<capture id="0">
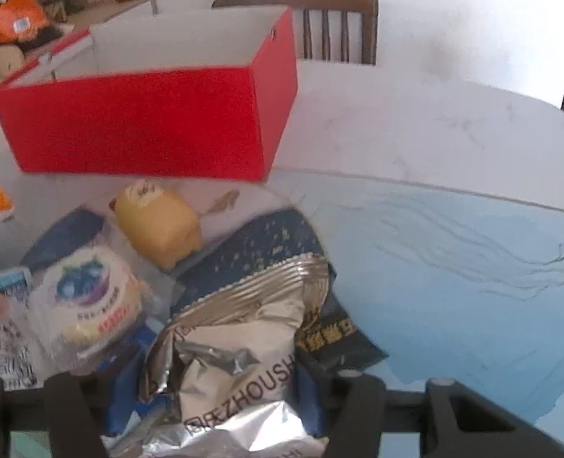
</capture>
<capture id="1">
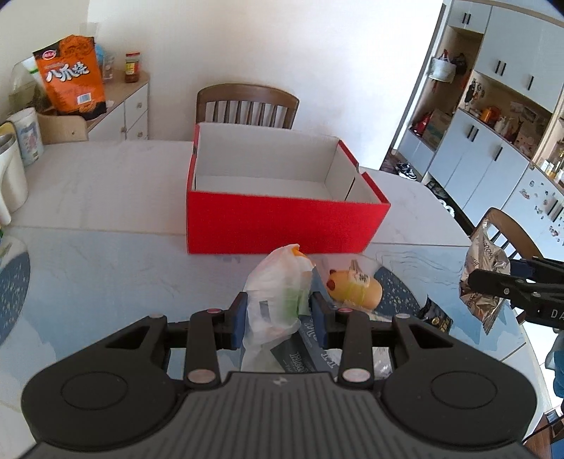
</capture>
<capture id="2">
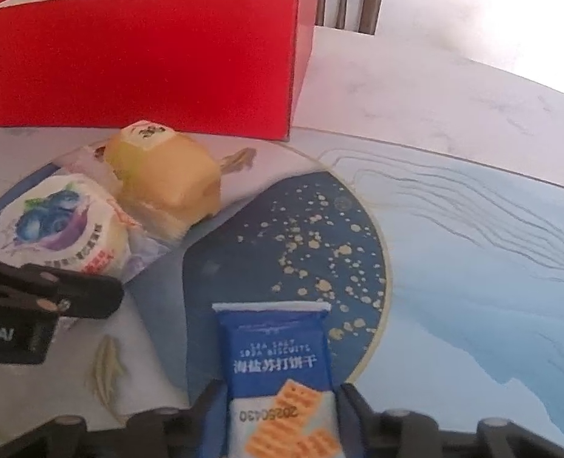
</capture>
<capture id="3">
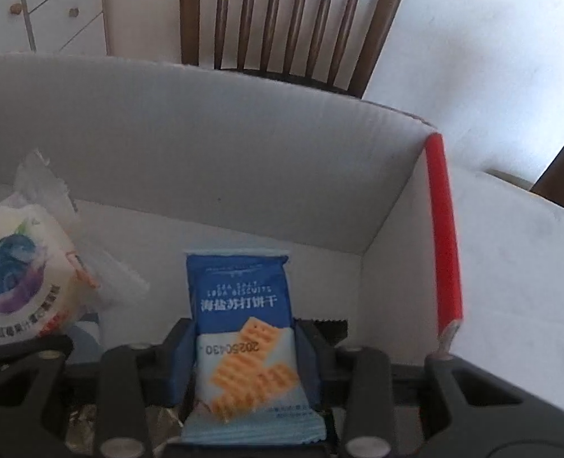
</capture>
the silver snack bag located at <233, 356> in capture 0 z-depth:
12 centimeters
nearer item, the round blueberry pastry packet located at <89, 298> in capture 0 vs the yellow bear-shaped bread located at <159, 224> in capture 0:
the round blueberry pastry packet
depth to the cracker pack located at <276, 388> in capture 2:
14 centimeters
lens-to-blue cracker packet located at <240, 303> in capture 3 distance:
15 centimeters
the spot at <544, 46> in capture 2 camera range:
101 centimeters
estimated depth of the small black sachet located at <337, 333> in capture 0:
22 centimeters
